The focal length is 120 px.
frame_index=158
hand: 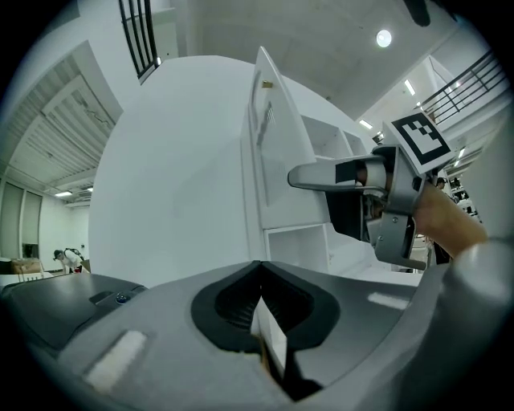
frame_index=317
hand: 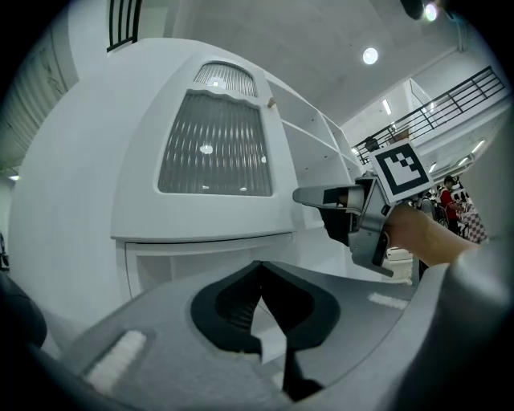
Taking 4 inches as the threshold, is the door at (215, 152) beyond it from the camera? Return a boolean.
True
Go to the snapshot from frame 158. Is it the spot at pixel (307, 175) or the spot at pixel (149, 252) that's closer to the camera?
Closer: the spot at pixel (307, 175)
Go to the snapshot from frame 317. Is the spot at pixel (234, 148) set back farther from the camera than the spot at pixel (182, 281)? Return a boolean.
False
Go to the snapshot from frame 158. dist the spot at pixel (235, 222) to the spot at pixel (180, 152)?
Approximately 21.0 inches.
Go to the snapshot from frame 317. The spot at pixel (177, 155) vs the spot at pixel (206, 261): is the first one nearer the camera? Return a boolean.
True
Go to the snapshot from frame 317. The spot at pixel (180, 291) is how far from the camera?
The spot at pixel (180, 291) sits about 10.7 inches away.
